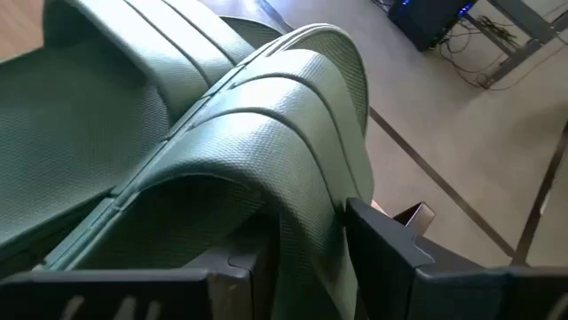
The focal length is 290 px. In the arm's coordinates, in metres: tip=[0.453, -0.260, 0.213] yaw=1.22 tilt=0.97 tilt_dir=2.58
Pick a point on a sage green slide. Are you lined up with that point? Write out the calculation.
Sage green slide: pixel (265, 133)
Spot straight below the gripper: (317, 209)
Error right in the image ≈ -0.027 m
Error up in the image ≈ 0.010 m
Image right, in the arm's axes = (cos(yaw), sin(yaw)) = (cos(1.22), sin(1.22)) = (0.344, 0.939)
Image up, in the arm's axes = (-sin(yaw), cos(yaw)) = (-0.939, 0.344)
Move = error right * image right + error up * image up = -0.027 * (0.344, 0.939) + 0.010 * (-0.939, 0.344) = (-0.019, -0.022) m
Goal = tip + move = (0.453, -0.260) + (-0.019, -0.022) = (0.434, -0.282) m
Distance to move = sqrt((-0.019)^2 + (-0.022)^2) = 0.029 m
Lined up (within 0.02 m)? 0.029 >= 0.02, so no
